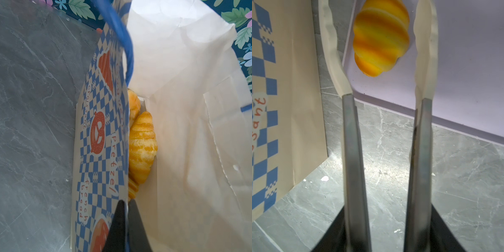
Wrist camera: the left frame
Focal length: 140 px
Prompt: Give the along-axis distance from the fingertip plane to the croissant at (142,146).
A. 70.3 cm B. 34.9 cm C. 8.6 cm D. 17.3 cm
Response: D

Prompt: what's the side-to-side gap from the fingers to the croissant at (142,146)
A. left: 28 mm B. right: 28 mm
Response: B

